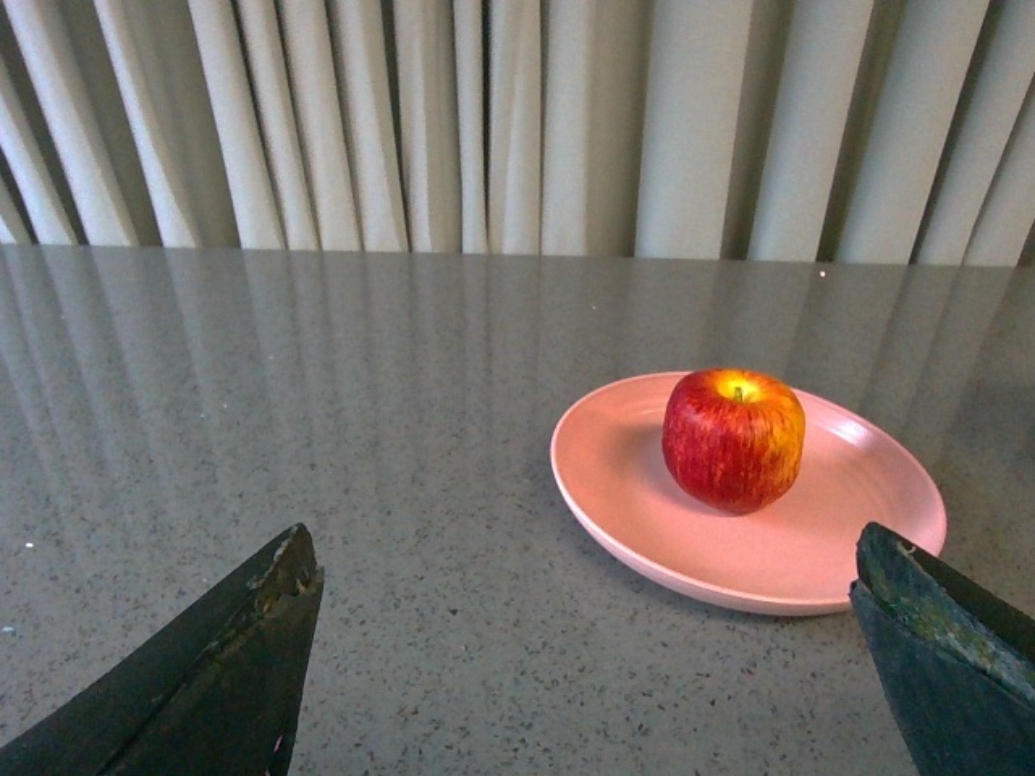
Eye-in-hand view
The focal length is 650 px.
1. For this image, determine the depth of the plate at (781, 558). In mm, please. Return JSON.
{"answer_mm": 310}
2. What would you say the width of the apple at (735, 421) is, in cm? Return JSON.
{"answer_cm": 6.6}
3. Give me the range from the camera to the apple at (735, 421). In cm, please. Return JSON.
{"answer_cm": 30.4}
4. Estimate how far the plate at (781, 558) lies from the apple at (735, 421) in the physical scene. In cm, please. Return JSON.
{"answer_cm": 7.1}
